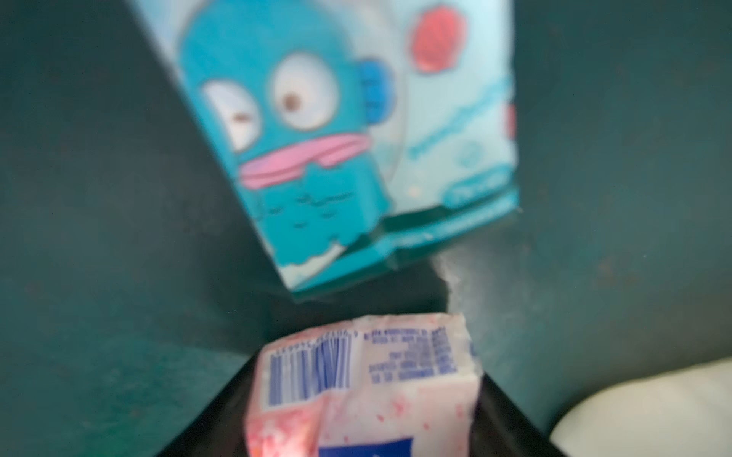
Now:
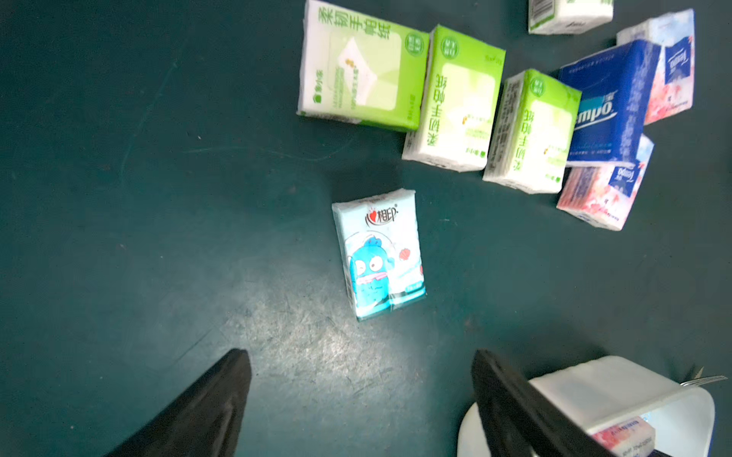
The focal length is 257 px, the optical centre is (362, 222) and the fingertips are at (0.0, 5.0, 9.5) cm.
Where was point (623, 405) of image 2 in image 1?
out of view
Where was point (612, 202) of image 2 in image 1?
out of view
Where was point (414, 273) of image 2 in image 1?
[480, 133]
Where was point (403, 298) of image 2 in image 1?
[436, 230]
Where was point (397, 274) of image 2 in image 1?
[407, 138]
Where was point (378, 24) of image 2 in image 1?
out of view
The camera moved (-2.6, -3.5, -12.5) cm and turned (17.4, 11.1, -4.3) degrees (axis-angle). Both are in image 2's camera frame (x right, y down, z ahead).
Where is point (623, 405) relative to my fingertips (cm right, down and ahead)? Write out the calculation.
In image 1: out of view, so can't triangulate
Estimated depth ≈ 20.6 cm
Right of the camera ≈ 21.0 cm
Down from the camera ≈ 13.8 cm
From the fingertips = (right, down, depth) − fingertips = (21.0, 13.8, 20.6) − (0.0, 5.0, 9.5) = (21.0, 8.8, 11.1) cm
Between the fingers? no
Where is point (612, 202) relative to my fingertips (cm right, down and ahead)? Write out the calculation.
In image 1: out of view, so can't triangulate
Estimated depth ≈ 20.6 cm
Right of the camera ≈ 20.2 cm
Down from the camera ≈ -1.5 cm
From the fingertips = (right, down, depth) − fingertips = (20.2, -1.5, 20.6) − (0.0, 5.0, 9.5) = (20.2, -6.5, 11.1) cm
Between the fingers? no
